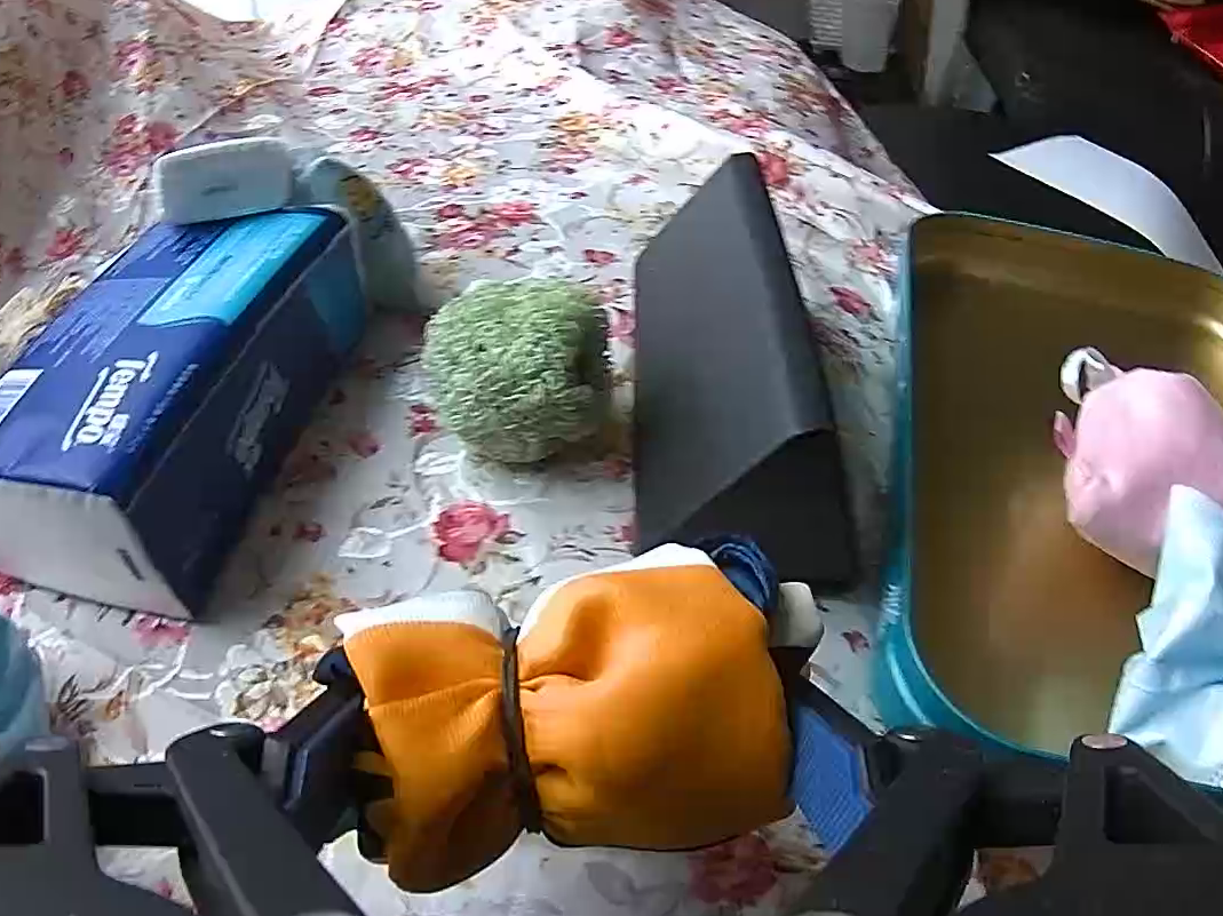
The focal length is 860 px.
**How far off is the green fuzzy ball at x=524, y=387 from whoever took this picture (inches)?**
9.4 in.

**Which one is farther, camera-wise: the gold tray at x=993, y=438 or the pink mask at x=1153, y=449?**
The gold tray.

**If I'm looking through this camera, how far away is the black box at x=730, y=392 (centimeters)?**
22.3 cm.

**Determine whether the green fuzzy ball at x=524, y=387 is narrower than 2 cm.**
No.

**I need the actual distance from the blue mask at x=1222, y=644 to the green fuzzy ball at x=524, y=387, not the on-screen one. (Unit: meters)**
0.208 m.

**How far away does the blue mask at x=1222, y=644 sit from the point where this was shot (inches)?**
6.9 in.

